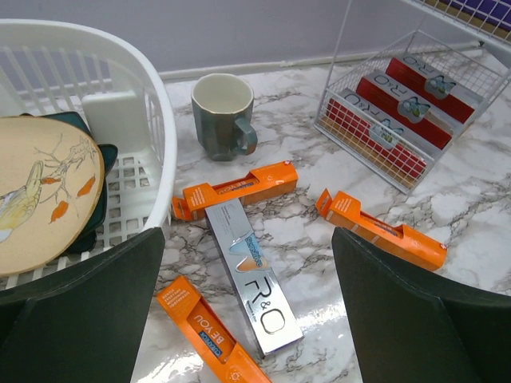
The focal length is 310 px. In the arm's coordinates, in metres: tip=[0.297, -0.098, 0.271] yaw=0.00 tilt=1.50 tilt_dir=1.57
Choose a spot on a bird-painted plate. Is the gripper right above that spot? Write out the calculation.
Bird-painted plate: at (52, 169)
Going straight down, the gripper lands at: (234, 338)
Offset right in the image ≈ -0.228 m
Offset up in the image ≈ 0.171 m
Image right, in the arm's axes = (cos(yaw), sin(yaw)) = (cos(0.00), sin(0.00)) = (1.000, 0.000)
Image up, in the arm's axes = (-sin(yaw), cos(yaw)) = (0.000, 1.000)
Move = offset right · image right + offset up · image up = -0.228 · (1.000, 0.000) + 0.171 · (0.000, 1.000) = (-0.228, 0.171) m
Target = tip + move = (0.297, -0.098) + (-0.228, 0.171) = (0.069, 0.073) m
Distance to move = √((-0.228)² + 0.171²) = 0.285 m
Lined up (within 0.02 m)? 0.285 ≥ 0.02, so no
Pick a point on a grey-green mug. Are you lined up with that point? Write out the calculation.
Grey-green mug: at (222, 97)
Going straight down, the gripper lands at: (234, 338)
Offset right in the image ≈ -0.032 m
Offset up in the image ≈ 0.300 m
Image right, in the arm's axes = (cos(yaw), sin(yaw)) = (cos(0.00), sin(0.00)) = (1.000, 0.000)
Image up, in the arm's axes = (-sin(yaw), cos(yaw)) = (0.000, 1.000)
Move = offset right · image right + offset up · image up = -0.032 · (1.000, 0.000) + 0.300 · (0.000, 1.000) = (-0.032, 0.300) m
Target = tip + move = (0.297, -0.098) + (-0.032, 0.300) = (0.265, 0.202) m
Distance to move = √((-0.032)² + 0.300²) = 0.302 m
Lined up (within 0.02 m)? 0.302 ≥ 0.02, so no
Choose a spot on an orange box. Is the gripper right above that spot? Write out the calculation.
Orange box: at (180, 299)
Going straight down, the gripper lands at: (234, 338)
Offset right in the image ≈ -0.061 m
Offset up in the image ≈ 0.035 m
Image right, in the arm's axes = (cos(yaw), sin(yaw)) = (cos(0.00), sin(0.00)) = (1.000, 0.000)
Image up, in the arm's axes = (-sin(yaw), cos(yaw)) = (0.000, 1.000)
Move = offset right · image right + offset up · image up = -0.061 · (1.000, 0.000) + 0.035 · (0.000, 1.000) = (-0.061, 0.035) m
Target = tip + move = (0.297, -0.098) + (-0.061, 0.035) = (0.236, -0.063) m
Distance to move = √((-0.061)² + 0.035²) = 0.070 m
Lined up (within 0.02 m)? 0.070 ≥ 0.02, so no
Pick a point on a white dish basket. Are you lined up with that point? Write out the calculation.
White dish basket: at (59, 67)
Going straight down, the gripper lands at: (234, 338)
Offset right in the image ≈ -0.255 m
Offset up in the image ≈ 0.316 m
Image right, in the arm's axes = (cos(yaw), sin(yaw)) = (cos(0.00), sin(0.00)) = (1.000, 0.000)
Image up, in the arm's axes = (-sin(yaw), cos(yaw)) = (0.000, 1.000)
Move = offset right · image right + offset up · image up = -0.255 · (1.000, 0.000) + 0.316 · (0.000, 1.000) = (-0.255, 0.316) m
Target = tip + move = (0.297, -0.098) + (-0.255, 0.316) = (0.042, 0.218) m
Distance to move = √((-0.255)² + 0.316²) = 0.406 m
Lined up (within 0.02 m)? 0.406 ≥ 0.02, so no
